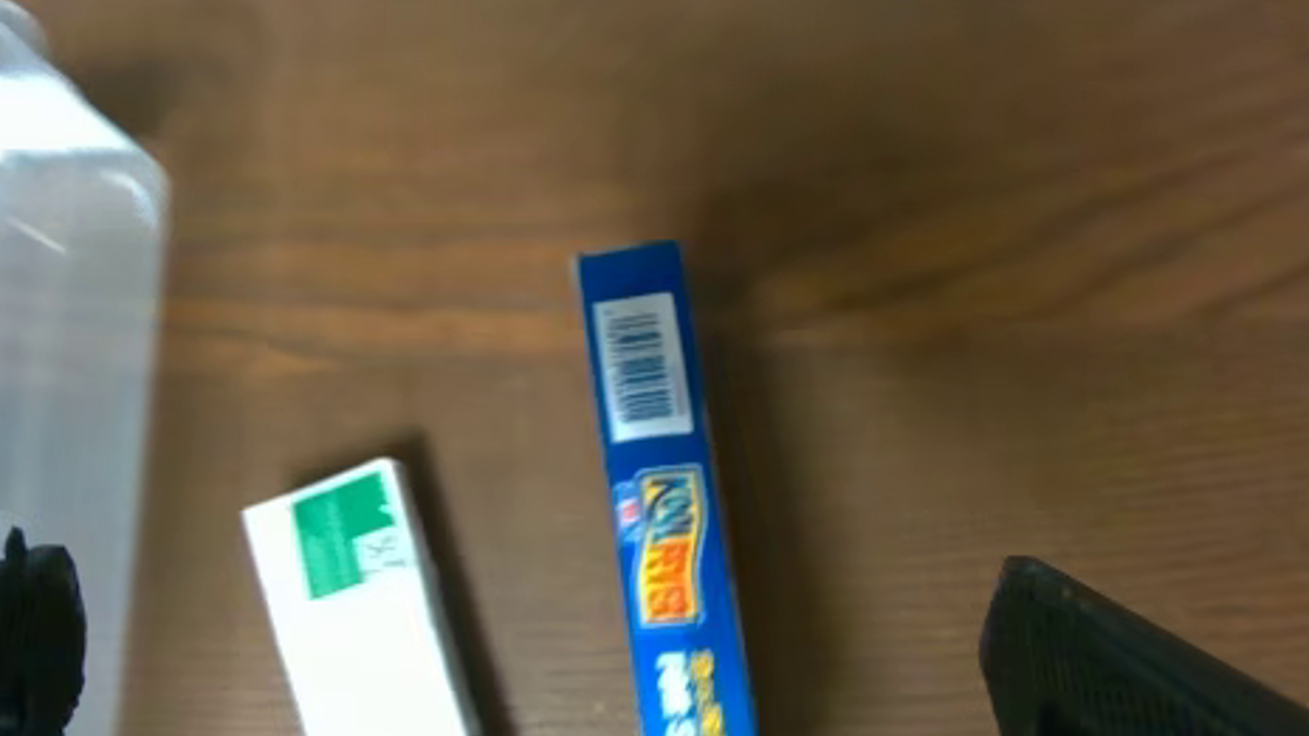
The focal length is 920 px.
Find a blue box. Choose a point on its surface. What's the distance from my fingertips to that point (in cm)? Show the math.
Where the fingertips would meet: pixel (528, 628), depth ≈ 9.5 cm
Blue box: pixel (698, 728), depth ≈ 18.9 cm
Ahead = object depth - fingertip depth = 18.9 - 9.5 = 9.4 cm
Right of the fingertips ≈ 3.5 cm
Down from the fingertips ≈ 5.6 cm
Total distance = sqrt(ahead^2 + right^2 + down^2) = sqrt(9.4^2 + 3.5^2 + 5.6^2) = 11.5 cm
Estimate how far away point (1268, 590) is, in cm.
26.5
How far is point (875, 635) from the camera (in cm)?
28.0
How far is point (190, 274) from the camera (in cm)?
35.8
